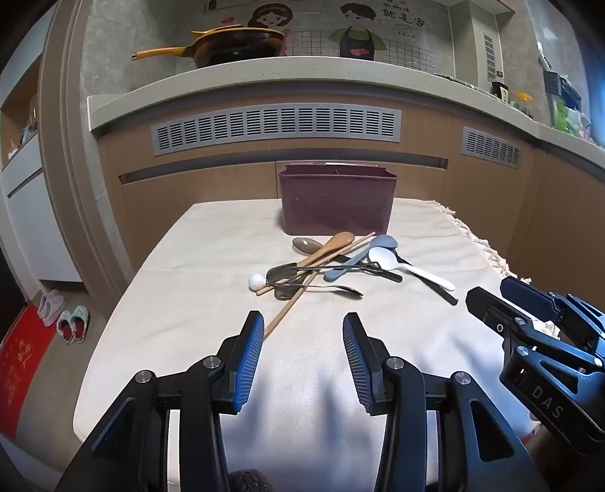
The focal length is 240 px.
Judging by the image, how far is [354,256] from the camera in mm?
318

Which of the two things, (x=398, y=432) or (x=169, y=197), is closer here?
(x=398, y=432)

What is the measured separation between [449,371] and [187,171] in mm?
608

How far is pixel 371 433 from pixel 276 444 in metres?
0.073

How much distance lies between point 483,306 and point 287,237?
1.034ft

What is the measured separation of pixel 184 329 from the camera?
221mm

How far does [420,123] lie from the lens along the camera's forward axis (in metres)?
0.455

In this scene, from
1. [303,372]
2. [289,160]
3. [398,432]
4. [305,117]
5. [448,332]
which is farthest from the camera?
[289,160]

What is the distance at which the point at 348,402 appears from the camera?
157mm

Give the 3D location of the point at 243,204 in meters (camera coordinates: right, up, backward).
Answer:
(-0.133, 0.094, -0.518)

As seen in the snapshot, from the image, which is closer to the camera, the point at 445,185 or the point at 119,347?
the point at 119,347

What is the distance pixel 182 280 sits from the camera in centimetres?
29.3

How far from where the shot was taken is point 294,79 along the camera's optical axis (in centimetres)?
39.4

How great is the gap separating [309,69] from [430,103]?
0.295 meters

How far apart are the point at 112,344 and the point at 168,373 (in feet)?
0.314

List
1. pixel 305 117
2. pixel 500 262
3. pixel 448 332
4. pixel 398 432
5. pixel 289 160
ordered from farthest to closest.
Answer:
1. pixel 289 160
2. pixel 305 117
3. pixel 500 262
4. pixel 448 332
5. pixel 398 432

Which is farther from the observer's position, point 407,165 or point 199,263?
point 407,165

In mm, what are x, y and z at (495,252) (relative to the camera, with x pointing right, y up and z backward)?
(347, -7, -319)

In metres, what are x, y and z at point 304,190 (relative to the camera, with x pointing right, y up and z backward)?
(0.003, 0.084, -0.350)

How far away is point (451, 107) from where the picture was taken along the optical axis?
427 mm

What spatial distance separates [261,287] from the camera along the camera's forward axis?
0.275m

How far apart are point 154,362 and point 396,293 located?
0.932ft

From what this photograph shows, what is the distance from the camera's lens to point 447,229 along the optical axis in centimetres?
40.0
